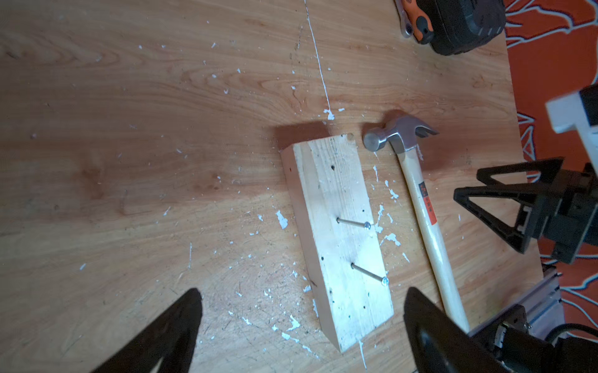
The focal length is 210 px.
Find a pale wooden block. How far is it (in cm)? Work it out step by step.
Pixel: (322, 165)
Endpoints: (316, 139), (361, 338)
Apparent size = sqrt((361 - 316)**2 + (338 - 139)**2) = 204 px
Physical size ~ 20.0 cm
Depth = focal length * physical size / apparent size = 210 * 20.0 / 204 = 20.6 cm
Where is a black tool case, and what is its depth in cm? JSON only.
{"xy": [468, 22], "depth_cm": 33.5}
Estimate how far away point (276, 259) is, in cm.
22.9
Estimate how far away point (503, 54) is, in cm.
51.7
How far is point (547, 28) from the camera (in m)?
0.52
